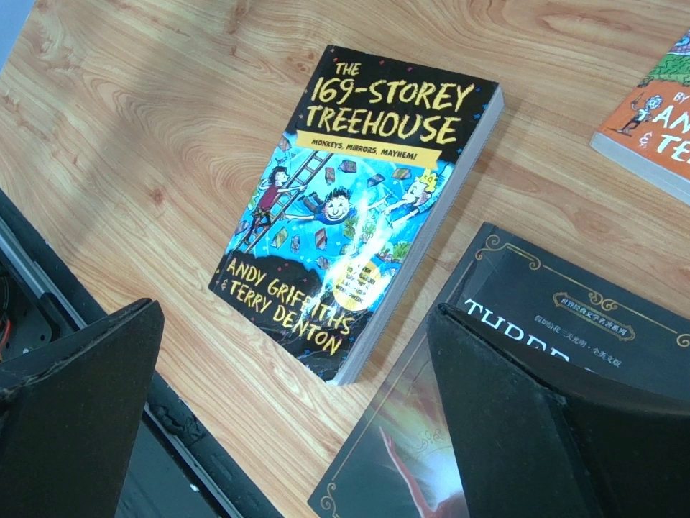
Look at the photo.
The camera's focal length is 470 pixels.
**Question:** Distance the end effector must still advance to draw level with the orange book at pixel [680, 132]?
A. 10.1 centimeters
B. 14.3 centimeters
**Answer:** A

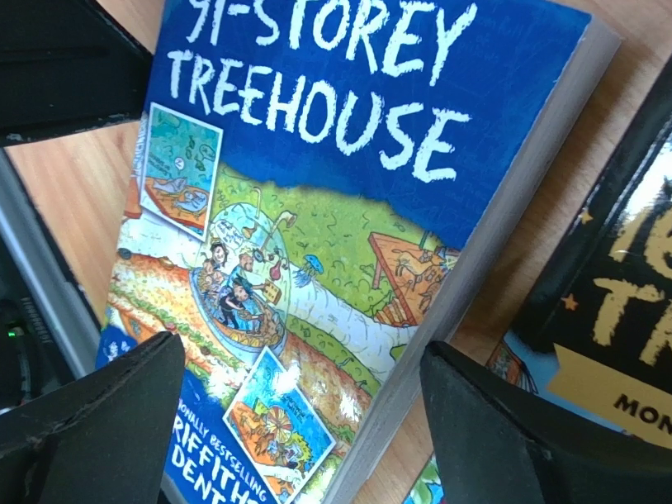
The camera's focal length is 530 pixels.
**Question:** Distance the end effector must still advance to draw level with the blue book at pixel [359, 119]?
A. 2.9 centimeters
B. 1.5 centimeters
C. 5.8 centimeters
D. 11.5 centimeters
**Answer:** A

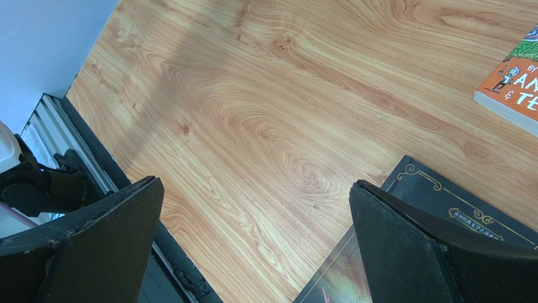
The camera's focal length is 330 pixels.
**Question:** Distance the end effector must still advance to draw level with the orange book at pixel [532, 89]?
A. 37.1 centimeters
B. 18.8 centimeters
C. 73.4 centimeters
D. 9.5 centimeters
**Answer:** D

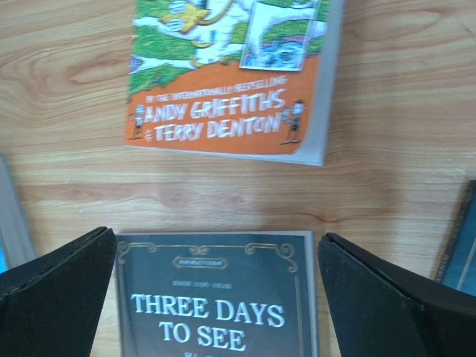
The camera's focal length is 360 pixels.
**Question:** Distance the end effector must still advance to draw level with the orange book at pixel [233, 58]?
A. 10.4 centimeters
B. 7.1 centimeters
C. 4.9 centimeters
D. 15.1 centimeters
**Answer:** A

